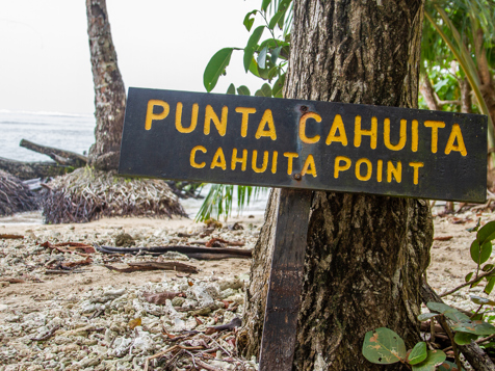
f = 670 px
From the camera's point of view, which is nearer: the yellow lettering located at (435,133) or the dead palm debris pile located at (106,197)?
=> The yellow lettering
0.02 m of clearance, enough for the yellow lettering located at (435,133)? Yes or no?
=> No
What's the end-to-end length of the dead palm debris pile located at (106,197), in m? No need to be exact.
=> 0.9 m
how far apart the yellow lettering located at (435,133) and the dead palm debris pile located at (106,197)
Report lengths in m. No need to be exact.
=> 3.1 m
